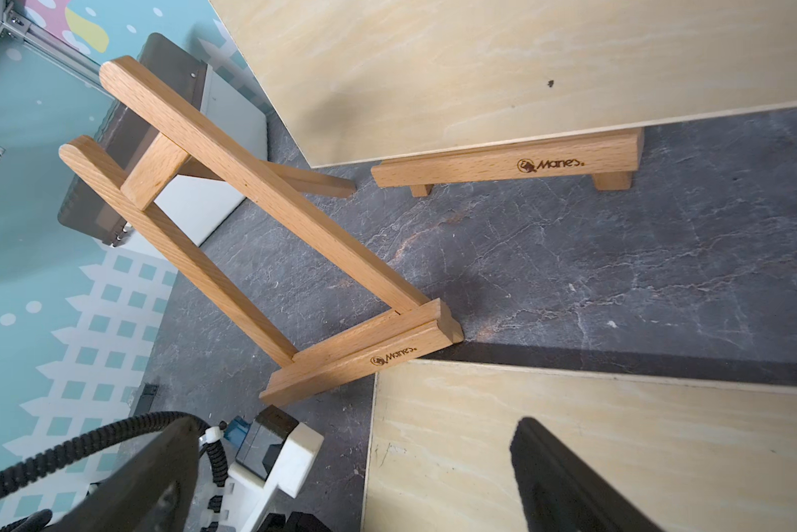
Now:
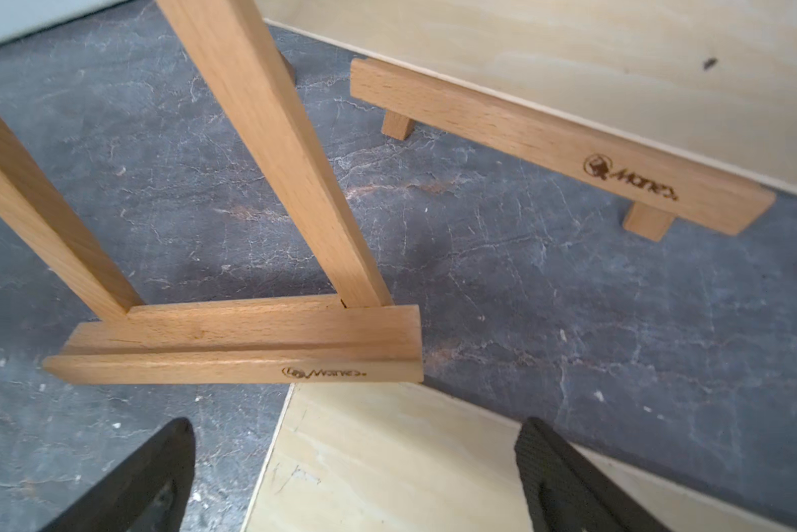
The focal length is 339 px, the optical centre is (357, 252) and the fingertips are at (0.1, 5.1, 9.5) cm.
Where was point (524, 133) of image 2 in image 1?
[474, 166]
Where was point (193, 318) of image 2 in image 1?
[323, 350]
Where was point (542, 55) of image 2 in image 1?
[464, 120]
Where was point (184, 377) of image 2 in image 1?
[325, 383]
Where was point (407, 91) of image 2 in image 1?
[404, 172]
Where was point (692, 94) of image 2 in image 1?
[557, 100]
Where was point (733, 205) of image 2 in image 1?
[617, 153]
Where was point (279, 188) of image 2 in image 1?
[333, 260]
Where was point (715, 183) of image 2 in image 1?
[593, 146]
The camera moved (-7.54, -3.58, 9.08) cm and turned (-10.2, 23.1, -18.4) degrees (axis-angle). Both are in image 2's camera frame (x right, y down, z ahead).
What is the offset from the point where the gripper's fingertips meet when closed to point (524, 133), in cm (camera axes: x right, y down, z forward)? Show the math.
In image 1: (474, 166)
Lens distortion: small
Corrected for the turn = (474, 166) rotated by (10.2, -23.1, 18.4) degrees = (367, 127)
Parallax in x = 367 - 524 = -157 px
Pixels from centre = 367 - 357 = 10 px
Depth = (focal length * move right - pixels from centre * move ahead) / parallax = (339 * (-7.54) - 10 * 9.08) / (-157) = (-2556.06 - 90.8) / (-157) = -2646.86 / (-157) = 16.9 cm
Right of the camera ~ 8.4 cm
Down from the camera ~ -5.6 cm
Offset = (right, down, depth) - fingertips = (8.4, -5.6, 16.9) - (0.1, 5.1, 9.5) = (8.3, -10.7, 7.4) cm
If I closed now, would that point be between the fingertips? no
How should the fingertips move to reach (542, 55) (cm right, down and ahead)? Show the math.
In image 1: (464, 120)
Lens distortion: small
Corrected for the turn = (464, 120) rotated by (10.2, -23.1, 18.4) degrees = (375, 78)
Parallax in x = 375 - 542 = -167 px
Pixels from centre = 375 - 357 = 18 px
Depth = (focal length * move right - pixels from centre * move ahead) / parallax = (339 * (-7.54) - 18 * 9.08) / (-167) = (-2556.06 - 163.44) / (-167) = -2719.5 / (-167) = 16.3 cm
Right of the camera ~ 8.9 cm
Down from the camera ~ -8.8 cm
Offset = (right, down, depth) - fingertips = (8.9, -8.8, 16.3) - (0.1, 5.1, 9.5) = (8.8, -13.9, 6.8) cm
If I closed now, would that point be between the fingertips? no
